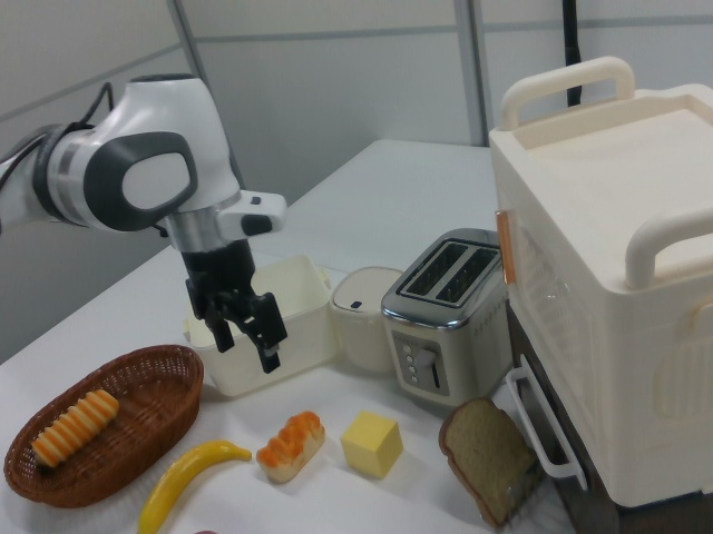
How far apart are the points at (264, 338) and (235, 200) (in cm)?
15.6
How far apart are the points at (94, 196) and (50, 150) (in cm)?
8.4
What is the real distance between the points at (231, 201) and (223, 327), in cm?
20.0
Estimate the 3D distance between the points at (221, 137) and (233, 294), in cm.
17.6
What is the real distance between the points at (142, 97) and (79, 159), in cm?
8.5
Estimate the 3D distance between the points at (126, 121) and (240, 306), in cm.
23.9
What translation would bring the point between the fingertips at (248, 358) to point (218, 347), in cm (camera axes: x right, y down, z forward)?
-4.1, -1.1, 2.0
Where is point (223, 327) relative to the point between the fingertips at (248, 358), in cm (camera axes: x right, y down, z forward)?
-3.5, -3.7, 1.7
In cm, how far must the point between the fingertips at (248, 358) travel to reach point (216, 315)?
6.7
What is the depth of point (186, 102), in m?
0.655
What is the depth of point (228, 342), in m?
0.858
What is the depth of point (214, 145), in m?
0.684
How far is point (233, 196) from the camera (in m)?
0.715
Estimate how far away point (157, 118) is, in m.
0.639
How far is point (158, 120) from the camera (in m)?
0.639
